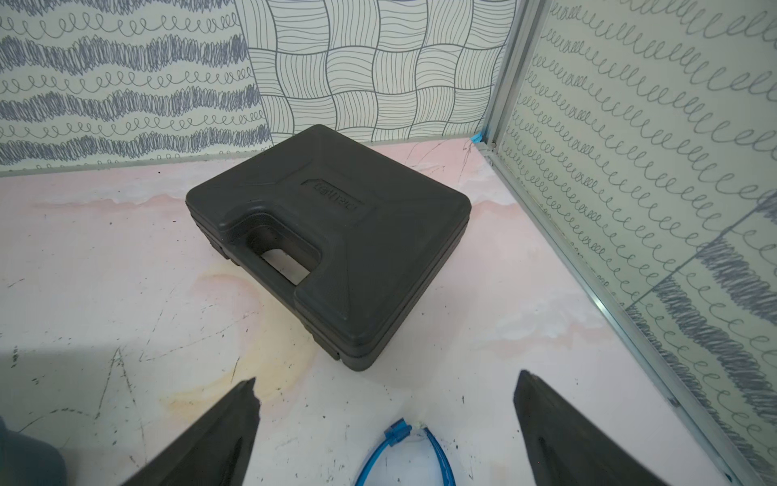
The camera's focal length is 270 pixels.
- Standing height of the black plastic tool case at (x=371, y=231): 65 millimetres
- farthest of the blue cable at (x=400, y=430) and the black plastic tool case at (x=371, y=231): the black plastic tool case
